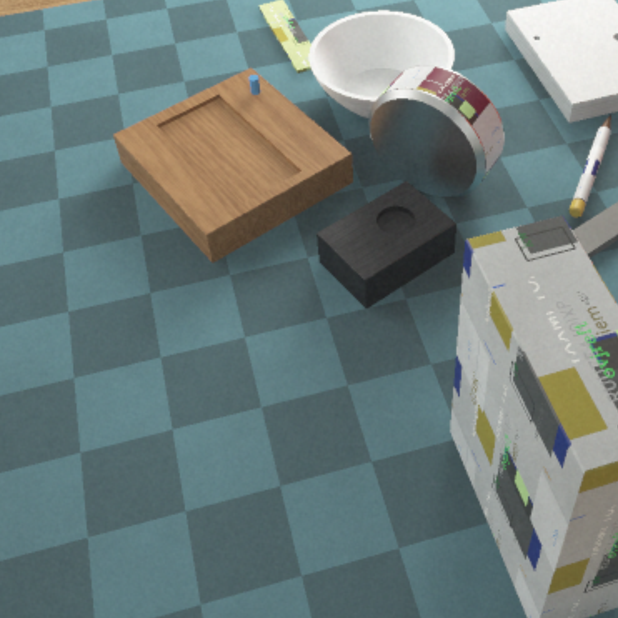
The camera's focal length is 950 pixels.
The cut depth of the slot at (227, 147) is 0.3 cm.
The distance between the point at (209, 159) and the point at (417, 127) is 14.2 cm.
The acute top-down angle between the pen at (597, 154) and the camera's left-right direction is 65 degrees.
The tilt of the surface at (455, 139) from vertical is 1 degree.
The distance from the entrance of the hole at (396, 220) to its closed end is 0.5 cm.
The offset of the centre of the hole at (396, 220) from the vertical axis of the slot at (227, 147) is 13.1 cm.
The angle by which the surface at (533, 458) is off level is 90 degrees.
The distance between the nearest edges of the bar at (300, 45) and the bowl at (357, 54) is 2.1 cm.
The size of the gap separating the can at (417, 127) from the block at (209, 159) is 1.6 cm.
